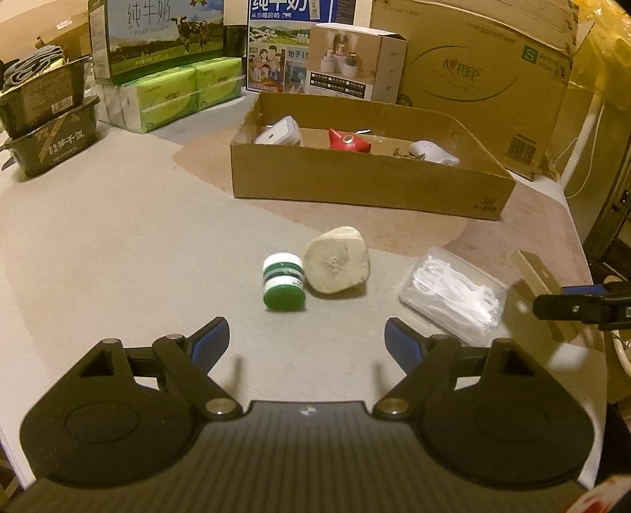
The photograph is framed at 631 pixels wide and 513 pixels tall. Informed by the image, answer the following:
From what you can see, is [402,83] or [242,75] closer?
[402,83]

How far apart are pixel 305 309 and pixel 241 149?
0.536 feet

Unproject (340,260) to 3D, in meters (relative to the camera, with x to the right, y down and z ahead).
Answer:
(0.025, 0.008, 0.217)

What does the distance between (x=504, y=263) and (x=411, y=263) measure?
125 mm

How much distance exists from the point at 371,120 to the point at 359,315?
0.357 meters

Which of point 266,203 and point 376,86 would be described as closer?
point 266,203

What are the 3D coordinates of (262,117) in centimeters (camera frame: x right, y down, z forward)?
(-7.4, -21.7, 44.4)

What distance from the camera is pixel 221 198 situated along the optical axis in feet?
1.020

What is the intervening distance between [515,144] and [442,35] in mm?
245

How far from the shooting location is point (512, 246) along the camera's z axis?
0.302m

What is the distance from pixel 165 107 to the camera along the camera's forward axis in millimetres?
438

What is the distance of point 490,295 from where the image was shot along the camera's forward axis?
209 mm

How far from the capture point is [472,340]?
195mm

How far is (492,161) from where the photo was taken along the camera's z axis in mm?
332

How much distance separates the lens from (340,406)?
2.38 inches

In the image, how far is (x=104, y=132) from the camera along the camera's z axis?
1.475 ft

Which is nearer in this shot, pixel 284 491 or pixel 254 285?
pixel 284 491

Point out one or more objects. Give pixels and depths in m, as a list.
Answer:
- large cardboard box (485,75): 0.388 m
- small green-and-white jar (283,281): 0.203 m
- low open cardboard box (366,182): 0.296 m
- cream plug adapter (337,260): 0.217 m
